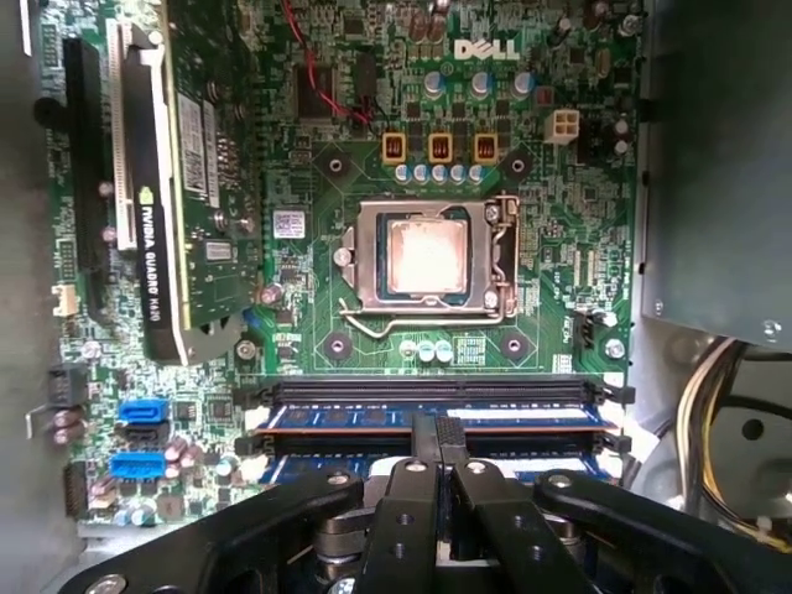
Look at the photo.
**Question:** What's the CPU socket @ [427, 259]'s width?
A: 4in
B: 2in
**Answer:** B

**Question:** Would you say the white connector @ [562, 124] is wider than 1in?
A: No
B: Yes
**Answer:** A

**Question:** If I'm looking through this camera, how far away is the CPU socket @ [427, 259]?
A: 8in
B: 4in
C: 17in
**Answer:** A

**Question:** need distance the white connector @ [562, 124] to the motherboard @ [350, 188]
A: 6in
B: 2in
C: 3in
**Answer:** C

